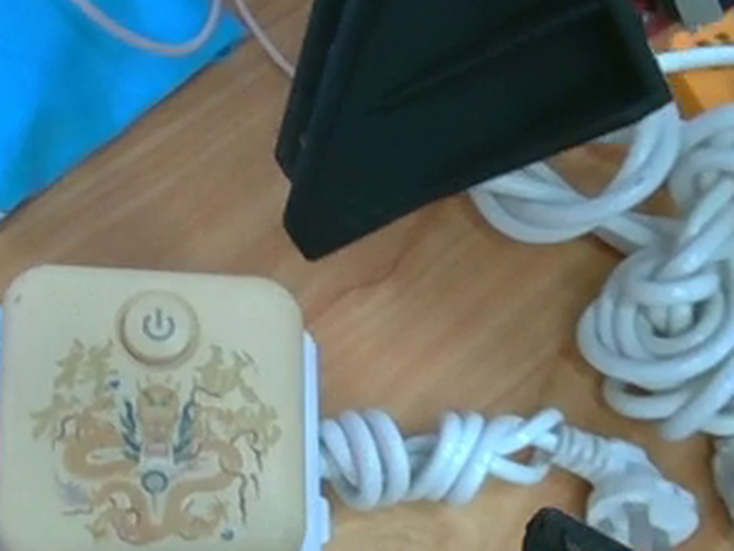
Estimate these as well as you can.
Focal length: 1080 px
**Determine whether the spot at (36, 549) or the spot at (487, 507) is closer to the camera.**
spot at (36, 549)

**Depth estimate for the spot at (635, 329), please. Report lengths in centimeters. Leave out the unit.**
36.5

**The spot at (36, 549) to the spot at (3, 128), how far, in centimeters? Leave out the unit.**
19.7

